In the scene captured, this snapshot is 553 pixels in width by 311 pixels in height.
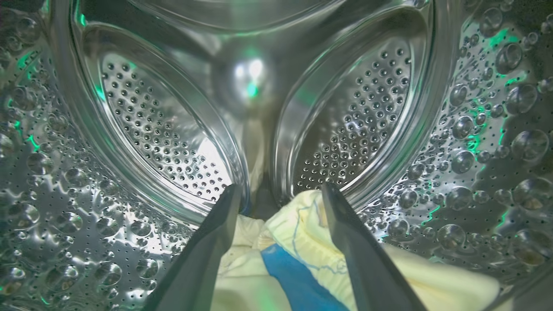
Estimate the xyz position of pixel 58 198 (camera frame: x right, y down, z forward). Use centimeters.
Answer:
(-25.5, 3.9, 24.0)

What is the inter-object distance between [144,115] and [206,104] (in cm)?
10.2

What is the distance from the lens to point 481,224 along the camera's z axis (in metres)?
0.183

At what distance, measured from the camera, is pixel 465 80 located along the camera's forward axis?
0.736 feet

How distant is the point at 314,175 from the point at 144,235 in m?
0.266

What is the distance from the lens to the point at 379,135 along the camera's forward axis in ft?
1.034

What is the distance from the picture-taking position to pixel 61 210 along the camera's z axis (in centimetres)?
23.7

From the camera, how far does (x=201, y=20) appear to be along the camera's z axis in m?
0.259

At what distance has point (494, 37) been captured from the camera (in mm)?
187

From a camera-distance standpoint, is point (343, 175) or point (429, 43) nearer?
point (429, 43)

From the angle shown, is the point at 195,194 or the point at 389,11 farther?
the point at 195,194

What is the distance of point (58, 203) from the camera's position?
0.238 meters

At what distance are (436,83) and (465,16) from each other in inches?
2.85

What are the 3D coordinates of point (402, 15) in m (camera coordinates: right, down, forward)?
(0.152, -0.180, 0.246)

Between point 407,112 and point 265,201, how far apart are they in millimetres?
249

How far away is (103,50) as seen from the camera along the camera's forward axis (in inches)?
11.10

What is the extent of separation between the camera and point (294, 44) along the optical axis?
0.895ft

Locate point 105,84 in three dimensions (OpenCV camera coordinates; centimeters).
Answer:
(-25.0, -11.9, 30.4)

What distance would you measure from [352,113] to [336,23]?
0.118 m

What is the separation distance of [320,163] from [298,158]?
0.037 metres
